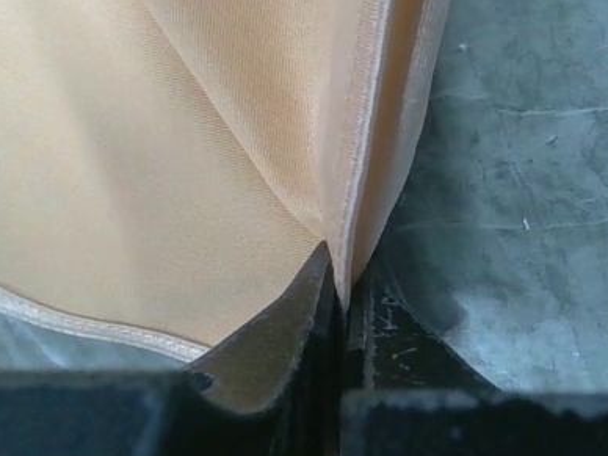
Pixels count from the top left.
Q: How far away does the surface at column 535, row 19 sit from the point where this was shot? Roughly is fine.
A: 12 centimeters
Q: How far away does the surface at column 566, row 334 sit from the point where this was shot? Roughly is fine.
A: 14 centimeters
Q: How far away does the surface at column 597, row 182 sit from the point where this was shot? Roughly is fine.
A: 13 centimeters
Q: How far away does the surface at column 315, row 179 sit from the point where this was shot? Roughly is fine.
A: 15 centimeters
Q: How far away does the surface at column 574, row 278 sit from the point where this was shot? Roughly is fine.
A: 14 centimeters
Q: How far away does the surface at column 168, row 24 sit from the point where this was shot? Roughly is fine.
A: 15 centimeters
